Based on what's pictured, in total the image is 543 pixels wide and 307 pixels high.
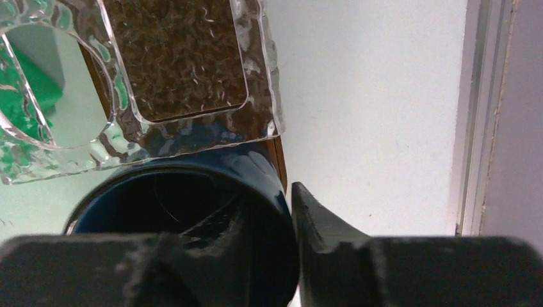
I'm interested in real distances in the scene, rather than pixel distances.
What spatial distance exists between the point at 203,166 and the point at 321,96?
0.132 metres

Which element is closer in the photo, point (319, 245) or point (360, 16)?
point (319, 245)

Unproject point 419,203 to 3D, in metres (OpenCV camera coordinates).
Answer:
(0.129, 0.043, 0.243)

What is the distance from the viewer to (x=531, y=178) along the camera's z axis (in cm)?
25.9

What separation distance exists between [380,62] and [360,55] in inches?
0.63

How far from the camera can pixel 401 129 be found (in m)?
0.216

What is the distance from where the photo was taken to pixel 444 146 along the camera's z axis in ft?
0.743

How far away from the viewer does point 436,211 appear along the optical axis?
24.8 cm

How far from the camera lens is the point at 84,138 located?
190 millimetres

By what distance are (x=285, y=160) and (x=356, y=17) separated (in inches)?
4.40

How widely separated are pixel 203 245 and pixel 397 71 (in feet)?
0.626

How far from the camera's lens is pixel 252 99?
86 mm

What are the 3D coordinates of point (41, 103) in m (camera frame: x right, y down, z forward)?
(-0.145, -0.032, 0.170)

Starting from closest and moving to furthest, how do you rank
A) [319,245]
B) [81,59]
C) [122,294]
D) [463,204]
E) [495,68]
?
[122,294]
[319,245]
[81,59]
[495,68]
[463,204]

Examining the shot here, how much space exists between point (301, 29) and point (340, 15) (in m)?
0.028

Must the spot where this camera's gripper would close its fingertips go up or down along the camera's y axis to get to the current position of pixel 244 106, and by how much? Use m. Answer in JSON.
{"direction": "up", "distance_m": 0.032}

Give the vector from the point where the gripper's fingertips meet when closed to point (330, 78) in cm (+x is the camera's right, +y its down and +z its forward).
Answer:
(4.1, -7.1, 4.7)

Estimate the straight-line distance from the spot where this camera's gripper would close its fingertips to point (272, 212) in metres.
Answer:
0.050

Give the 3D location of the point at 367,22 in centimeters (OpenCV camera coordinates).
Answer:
(6.4, -9.1, 18.6)

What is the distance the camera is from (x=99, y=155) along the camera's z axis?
0.088m

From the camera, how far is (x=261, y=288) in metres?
0.117

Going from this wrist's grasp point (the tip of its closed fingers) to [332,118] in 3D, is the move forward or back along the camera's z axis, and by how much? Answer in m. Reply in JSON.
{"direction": "forward", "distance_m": 0.057}

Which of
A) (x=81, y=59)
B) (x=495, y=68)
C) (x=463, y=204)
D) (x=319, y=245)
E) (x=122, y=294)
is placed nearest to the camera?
(x=122, y=294)

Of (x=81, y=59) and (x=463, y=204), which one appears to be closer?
(x=81, y=59)

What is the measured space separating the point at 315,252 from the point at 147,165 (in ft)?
0.197

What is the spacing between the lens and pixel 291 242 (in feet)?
0.350

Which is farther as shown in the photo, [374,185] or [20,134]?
[374,185]
